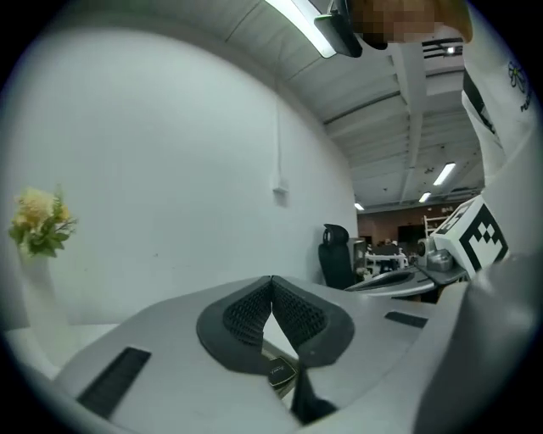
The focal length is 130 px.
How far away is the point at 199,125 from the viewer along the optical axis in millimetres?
434

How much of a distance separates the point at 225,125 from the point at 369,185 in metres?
4.43

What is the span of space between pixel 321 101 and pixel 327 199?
134.2cm

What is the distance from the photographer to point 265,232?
0.61m

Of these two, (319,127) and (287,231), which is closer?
(287,231)

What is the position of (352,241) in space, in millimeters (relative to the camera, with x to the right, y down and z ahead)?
(885, 279, 1243)

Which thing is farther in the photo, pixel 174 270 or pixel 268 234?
pixel 268 234

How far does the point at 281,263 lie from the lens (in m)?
0.66

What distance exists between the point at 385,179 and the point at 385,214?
2448 millimetres

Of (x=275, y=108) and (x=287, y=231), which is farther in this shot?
(x=275, y=108)

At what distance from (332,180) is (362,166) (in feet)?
6.14

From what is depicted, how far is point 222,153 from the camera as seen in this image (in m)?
0.50

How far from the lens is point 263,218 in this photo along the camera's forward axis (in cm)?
61.3

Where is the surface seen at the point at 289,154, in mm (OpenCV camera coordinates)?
(130, -425, 835)

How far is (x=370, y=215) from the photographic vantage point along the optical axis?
16.172 feet

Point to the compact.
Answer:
[277, 371]

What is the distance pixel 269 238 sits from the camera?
0.62m

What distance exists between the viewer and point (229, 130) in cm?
53.2
